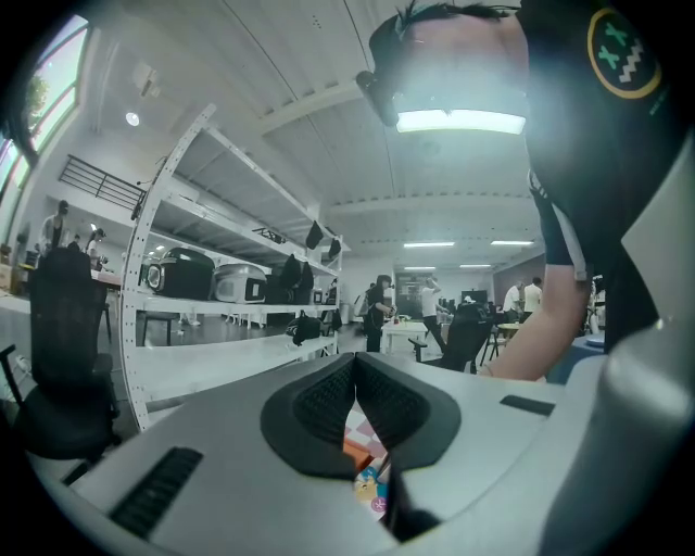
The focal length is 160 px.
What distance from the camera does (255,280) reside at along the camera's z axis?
100.6 cm

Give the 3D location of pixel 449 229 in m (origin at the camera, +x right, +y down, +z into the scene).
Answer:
(2.445, -1.112, 3.568)

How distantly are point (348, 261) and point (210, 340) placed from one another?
464.6 centimetres

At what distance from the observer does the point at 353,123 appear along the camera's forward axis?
139.2cm

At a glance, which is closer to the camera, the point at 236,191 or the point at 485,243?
the point at 236,191

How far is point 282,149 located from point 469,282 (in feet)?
23.811

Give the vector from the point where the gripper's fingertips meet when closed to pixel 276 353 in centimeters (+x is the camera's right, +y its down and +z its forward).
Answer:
(-57.1, 55.7, 103.4)

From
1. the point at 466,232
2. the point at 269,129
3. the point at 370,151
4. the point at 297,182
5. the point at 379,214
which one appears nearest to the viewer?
the point at 269,129

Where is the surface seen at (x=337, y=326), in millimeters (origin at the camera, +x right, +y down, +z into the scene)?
(-151, 665, 2064)

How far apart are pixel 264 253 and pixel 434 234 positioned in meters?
4.054

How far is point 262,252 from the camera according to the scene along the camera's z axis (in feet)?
3.833

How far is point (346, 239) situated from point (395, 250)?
1778 millimetres

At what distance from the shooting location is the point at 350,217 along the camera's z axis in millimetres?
3441

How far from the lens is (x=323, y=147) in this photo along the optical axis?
172.7 cm

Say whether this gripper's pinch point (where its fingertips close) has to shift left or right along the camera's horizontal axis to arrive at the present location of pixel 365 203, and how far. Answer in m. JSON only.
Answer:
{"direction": "right", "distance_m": 0.304}

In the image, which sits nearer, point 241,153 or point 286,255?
point 241,153

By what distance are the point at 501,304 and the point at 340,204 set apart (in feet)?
23.482

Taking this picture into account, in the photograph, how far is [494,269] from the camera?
5611 millimetres

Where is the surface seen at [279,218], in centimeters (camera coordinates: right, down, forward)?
(-68.6, -56.0, 150.9)

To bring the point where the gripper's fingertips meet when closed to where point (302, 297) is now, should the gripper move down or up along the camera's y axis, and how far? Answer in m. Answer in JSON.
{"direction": "down", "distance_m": 0.159}

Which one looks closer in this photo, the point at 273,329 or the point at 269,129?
the point at 269,129

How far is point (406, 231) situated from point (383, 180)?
1.912 metres

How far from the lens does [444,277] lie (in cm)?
596.6

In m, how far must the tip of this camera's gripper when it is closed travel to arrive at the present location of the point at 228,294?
1.033

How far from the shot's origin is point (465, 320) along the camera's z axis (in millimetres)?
1060

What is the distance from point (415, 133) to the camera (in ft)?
4.706

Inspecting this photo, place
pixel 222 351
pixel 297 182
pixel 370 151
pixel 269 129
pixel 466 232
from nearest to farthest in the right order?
pixel 222 351 → pixel 269 129 → pixel 370 151 → pixel 297 182 → pixel 466 232
